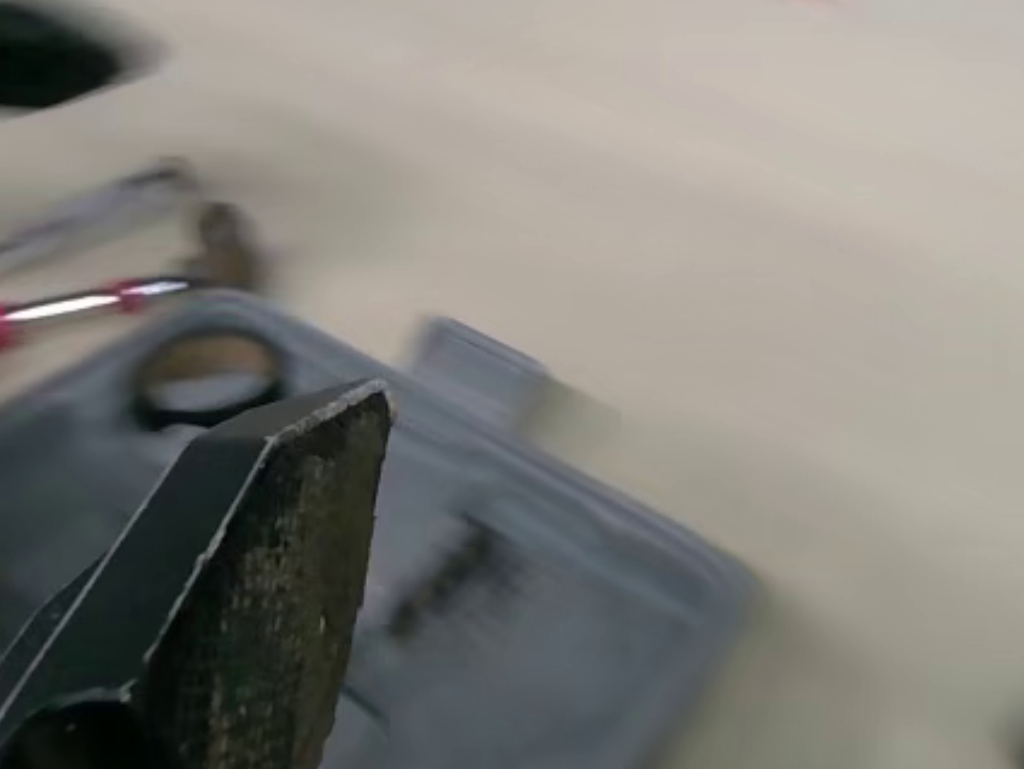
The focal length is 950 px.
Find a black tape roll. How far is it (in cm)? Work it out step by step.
Location: (206, 377)
Endpoints: (132, 382), (286, 374)
Size in pixels = √((286 − 132)² + (382 − 374)²) = 154 px
Physical size ≈ 4.3 cm
Depth = focal length × physical size ÷ size in pixels = 950 × 4.3 ÷ 154 = 26.5 cm
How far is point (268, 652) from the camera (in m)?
0.069
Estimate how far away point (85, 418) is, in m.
0.266
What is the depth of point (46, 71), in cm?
25.8
